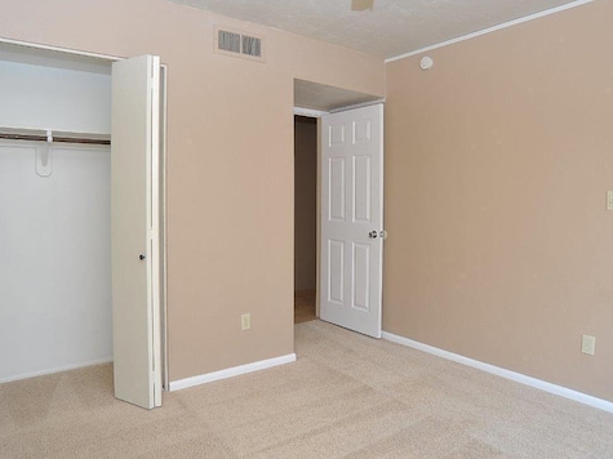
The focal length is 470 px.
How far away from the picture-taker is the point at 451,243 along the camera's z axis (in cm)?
369

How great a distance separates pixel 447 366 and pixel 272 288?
1.45m

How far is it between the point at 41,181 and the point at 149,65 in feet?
4.33

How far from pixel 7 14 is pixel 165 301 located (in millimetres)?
1819

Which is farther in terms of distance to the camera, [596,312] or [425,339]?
[425,339]

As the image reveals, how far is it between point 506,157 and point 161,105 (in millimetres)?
2355

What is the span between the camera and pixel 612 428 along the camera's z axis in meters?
2.59

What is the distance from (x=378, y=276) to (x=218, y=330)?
5.14 feet

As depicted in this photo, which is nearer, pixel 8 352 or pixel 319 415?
pixel 319 415

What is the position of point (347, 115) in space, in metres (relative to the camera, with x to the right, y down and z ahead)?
(0.39, -1.07, 4.43)

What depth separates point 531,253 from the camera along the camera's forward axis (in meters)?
3.18

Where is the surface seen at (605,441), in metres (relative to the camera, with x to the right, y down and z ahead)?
(1.57, 1.12, 2.45)

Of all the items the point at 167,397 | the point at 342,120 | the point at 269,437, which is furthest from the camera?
the point at 342,120

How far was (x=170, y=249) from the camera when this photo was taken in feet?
10.1

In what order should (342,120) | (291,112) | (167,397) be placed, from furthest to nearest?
(342,120) > (291,112) > (167,397)

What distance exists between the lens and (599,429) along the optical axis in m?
2.57

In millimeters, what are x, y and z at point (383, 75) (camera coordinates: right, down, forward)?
(687, -1366, 4170)

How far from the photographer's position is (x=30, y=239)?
3328 mm

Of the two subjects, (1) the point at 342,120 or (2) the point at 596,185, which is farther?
(1) the point at 342,120

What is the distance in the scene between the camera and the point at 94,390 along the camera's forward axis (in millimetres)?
3111

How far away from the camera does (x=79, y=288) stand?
3.53 meters

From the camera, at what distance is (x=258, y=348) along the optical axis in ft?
11.6

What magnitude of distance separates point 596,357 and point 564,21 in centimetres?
210
